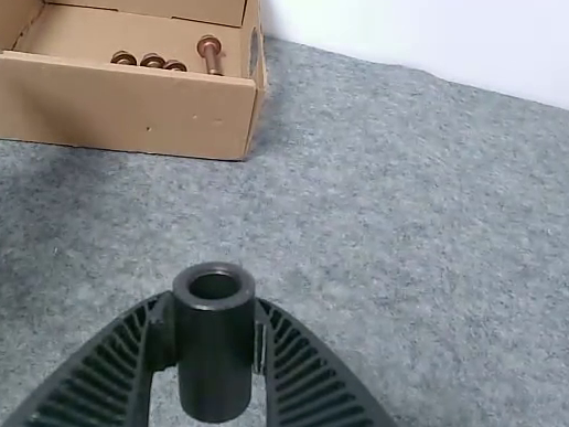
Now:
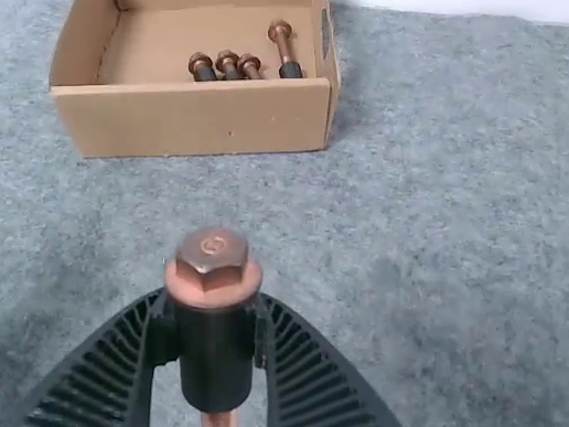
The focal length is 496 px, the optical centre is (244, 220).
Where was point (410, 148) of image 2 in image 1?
[327, 170]
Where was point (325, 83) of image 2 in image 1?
[252, 84]
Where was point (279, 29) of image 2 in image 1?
[209, 44]
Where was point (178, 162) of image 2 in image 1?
[87, 154]
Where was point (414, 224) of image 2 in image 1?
[327, 240]
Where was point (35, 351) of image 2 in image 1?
out of view
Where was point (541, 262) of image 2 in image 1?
[445, 286]
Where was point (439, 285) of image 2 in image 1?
[349, 300]
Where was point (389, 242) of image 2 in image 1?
[303, 255]
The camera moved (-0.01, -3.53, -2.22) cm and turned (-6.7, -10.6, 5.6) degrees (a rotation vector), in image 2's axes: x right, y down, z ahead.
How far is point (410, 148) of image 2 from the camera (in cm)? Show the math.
Same point in image 1: (327, 170)
Lens distortion: small
Corrected for the turn = (327, 170) rotated by (6.7, 10.6, -5.6) degrees = (420, 93)
Parallax in y = 93 − 148 = -55 px
Pixels from centre = 93 − 220 = -127 px
Depth = (focal length × move down − pixels from centre × move ahead) / parallax = (496 × (-3.53) − (-127) × (-2.22)) / (-55) = (-1750.88 − 281.94) / (-55) = -2032.82 / (-55) = 37.0 cm
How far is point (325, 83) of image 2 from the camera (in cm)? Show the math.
Same point in image 1: (252, 84)
Lens distortion: small
Corrected for the turn = (252, 84) rotated by (6.7, 10.6, -5.6) degrees = (330, 11)
Parallax in y = 11 − 83 = -72 px
Pixels from centre = 11 − 220 = -209 px
Depth = (focal length × move down − pixels from centre × move ahead) / parallax = (496 × (-3.53) − (-209) × (-2.22)) / (-72) = (-1750.88 − 463.98) / (-72) = -2214.86 / (-72) = 30.8 cm
